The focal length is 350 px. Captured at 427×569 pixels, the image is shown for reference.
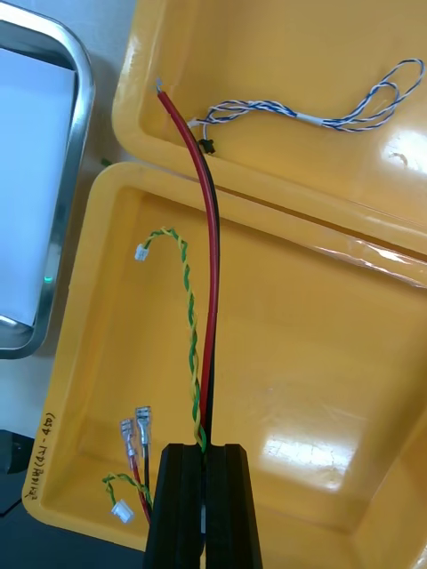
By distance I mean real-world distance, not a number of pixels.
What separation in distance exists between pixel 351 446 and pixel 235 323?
17.2 centimetres

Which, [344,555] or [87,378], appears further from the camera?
[344,555]

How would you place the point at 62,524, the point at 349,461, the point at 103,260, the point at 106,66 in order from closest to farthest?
the point at 103,260, the point at 106,66, the point at 62,524, the point at 349,461

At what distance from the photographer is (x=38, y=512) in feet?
0.955

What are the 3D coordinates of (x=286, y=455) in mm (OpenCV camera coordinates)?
(79, 169, 344)

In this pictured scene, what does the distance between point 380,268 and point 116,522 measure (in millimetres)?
302

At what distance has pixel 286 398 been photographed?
326mm

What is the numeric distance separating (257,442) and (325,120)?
0.290 metres

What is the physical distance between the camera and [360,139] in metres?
0.261

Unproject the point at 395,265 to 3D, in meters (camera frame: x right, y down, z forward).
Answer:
(0.121, -0.012, 0.223)

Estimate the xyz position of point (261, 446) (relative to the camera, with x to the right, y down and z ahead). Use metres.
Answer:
(0.054, 0.159, 0.342)

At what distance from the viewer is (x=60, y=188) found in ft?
0.834

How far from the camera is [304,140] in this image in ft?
0.865

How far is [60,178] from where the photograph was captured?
0.827ft

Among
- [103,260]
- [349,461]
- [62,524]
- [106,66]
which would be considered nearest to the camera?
[103,260]

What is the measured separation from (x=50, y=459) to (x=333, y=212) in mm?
279

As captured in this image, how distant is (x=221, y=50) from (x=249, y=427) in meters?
0.319

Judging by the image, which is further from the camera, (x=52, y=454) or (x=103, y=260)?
(x=52, y=454)

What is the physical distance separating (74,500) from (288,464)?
203 mm

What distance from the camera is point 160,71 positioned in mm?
214

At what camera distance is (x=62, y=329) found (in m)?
0.246

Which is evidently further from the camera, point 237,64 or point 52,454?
point 52,454

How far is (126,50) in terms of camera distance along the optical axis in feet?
0.644
